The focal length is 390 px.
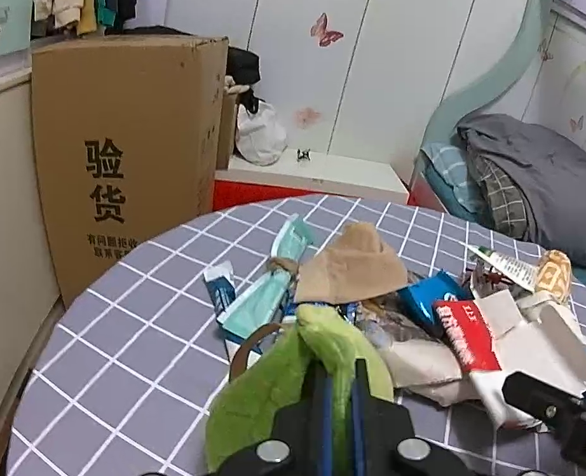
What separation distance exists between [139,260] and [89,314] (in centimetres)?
7.0

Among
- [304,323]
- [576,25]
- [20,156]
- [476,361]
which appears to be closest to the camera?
[304,323]

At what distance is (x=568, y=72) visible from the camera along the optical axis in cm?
131.6

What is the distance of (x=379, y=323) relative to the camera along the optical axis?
0.758 feet

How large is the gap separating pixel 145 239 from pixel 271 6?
0.97 meters

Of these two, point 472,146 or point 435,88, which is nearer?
point 472,146

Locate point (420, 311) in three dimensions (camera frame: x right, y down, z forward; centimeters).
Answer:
(8.3, 4.7, 24.1)

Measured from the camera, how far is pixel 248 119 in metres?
1.31

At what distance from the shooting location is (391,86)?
1.45 meters

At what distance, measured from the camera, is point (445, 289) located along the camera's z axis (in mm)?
283

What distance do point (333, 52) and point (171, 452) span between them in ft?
4.87

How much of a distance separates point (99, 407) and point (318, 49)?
146.2cm

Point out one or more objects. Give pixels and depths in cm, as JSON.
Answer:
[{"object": "teal face mask", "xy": [264, 288], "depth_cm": 26.6}, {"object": "large cardboard box", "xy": [124, 180], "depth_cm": 88.6}, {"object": "green leaf-shaped cloth", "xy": [264, 390], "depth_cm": 12.0}, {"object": "grey quilt", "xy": [576, 193], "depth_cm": 96.2}, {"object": "grey checked cloth", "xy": [131, 346], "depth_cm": 22.6}]

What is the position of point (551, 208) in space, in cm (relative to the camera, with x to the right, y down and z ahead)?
(74.5, -10.2, 95.5)

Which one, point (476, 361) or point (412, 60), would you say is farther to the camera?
point (412, 60)

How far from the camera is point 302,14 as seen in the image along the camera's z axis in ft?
4.30

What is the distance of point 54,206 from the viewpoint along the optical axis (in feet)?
2.99

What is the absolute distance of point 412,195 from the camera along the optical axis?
62.78 inches
